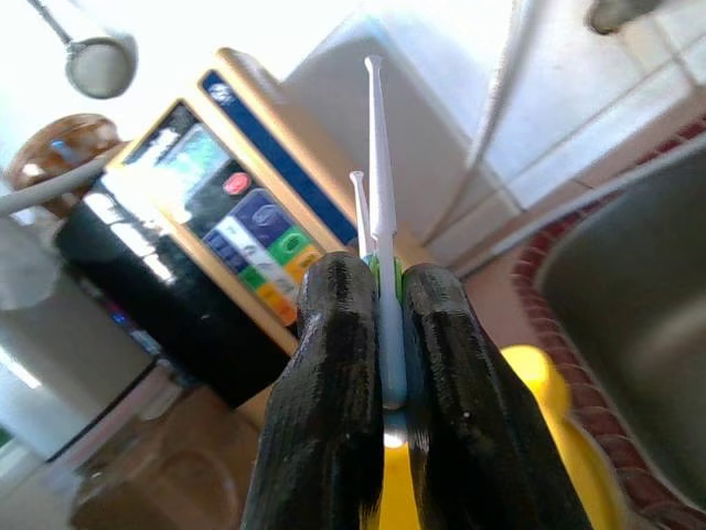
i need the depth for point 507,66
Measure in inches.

Roughly 17.4 in.

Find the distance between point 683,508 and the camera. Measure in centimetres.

I'd estimate 17.0 cm.

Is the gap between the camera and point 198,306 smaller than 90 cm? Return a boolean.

True

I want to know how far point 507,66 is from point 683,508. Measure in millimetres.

They're about 399 mm apart.

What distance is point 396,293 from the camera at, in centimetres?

Its depth is about 9.7 cm.

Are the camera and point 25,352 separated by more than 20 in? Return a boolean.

False

